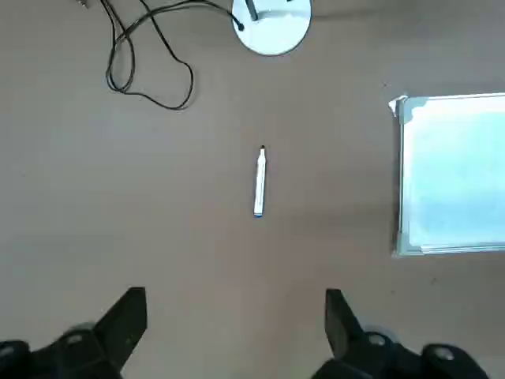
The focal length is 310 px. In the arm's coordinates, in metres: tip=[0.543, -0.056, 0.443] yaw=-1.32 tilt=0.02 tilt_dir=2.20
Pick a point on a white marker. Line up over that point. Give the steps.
White marker: at (262, 159)
Spot straight below the gripper: (258, 189)
Error right in the picture: about 0.007 m
Error up in the picture: about 0.056 m
Picture right, in the arm's axes = (cos(yaw), sin(yaw)) = (cos(-1.32), sin(-1.32)) = (0.248, -0.969)
Picture up, in the arm's axes = (-sin(yaw), cos(yaw)) = (0.969, 0.248)
Move = error right * picture right + error up * picture up = 0.007 * (0.248, -0.969) + 0.056 * (0.969, 0.248) = (0.056, 0.007) m
Goal = tip + move = (0.543, -0.056) + (0.056, 0.007) = (0.599, -0.049) m
Distance to move = sqrt(0.056^2 + 0.007^2) = 0.056 m
Lined up before moving (within 0.02 m)? 0.056 >= 0.02, so no
